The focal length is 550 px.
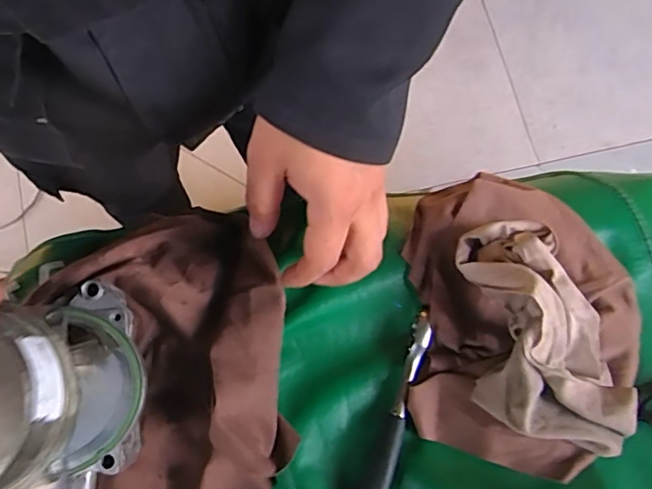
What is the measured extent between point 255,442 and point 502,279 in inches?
7.62

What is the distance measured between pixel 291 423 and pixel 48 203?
995mm

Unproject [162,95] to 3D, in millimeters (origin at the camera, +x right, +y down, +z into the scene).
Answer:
(-102, -92, 338)

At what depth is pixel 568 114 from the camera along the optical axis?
132.6 cm

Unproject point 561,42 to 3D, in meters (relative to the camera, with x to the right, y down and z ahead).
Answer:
(0.581, -0.499, 1.400)

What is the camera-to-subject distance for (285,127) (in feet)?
1.001

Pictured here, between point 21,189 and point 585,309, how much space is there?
1176 mm

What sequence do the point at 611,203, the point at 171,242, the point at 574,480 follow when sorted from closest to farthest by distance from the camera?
the point at 574,480
the point at 171,242
the point at 611,203

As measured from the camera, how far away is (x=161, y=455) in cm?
37.7

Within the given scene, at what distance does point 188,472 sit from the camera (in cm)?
37.7

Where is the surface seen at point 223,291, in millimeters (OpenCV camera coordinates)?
(-74, 34, 389)

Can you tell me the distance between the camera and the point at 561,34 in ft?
4.608

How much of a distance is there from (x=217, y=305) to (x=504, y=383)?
20.0cm

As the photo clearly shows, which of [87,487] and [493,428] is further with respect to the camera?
[493,428]

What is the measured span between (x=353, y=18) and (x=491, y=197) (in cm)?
21.2

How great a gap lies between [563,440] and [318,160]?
0.241 meters

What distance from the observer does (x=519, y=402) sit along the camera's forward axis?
0.357 metres

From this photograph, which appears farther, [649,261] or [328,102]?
[649,261]

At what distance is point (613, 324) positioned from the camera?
1.293 feet

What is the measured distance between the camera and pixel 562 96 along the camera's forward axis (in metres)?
1.336

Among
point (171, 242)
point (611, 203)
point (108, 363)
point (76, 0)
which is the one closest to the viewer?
point (76, 0)

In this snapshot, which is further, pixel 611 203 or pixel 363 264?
pixel 611 203

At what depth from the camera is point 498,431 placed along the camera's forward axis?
1.196 ft
